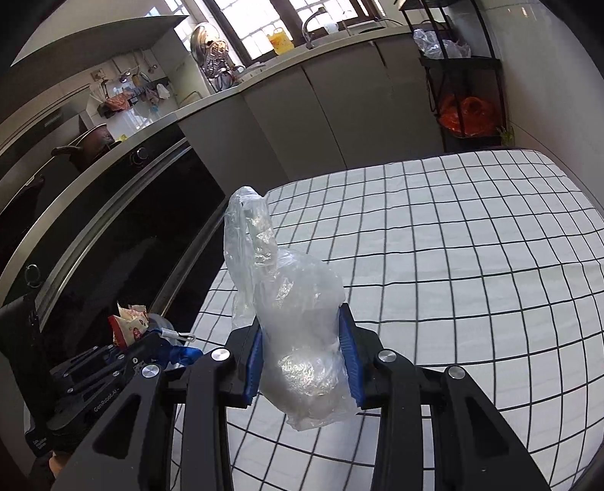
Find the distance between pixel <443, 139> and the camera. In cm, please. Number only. 89.7
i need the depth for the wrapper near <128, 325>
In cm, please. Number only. 16.1
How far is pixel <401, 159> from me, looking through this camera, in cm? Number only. 106.6
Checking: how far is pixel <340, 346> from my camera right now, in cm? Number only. 10.1
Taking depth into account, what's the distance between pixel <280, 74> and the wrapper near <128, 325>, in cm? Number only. 115.9
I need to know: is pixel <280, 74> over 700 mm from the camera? yes
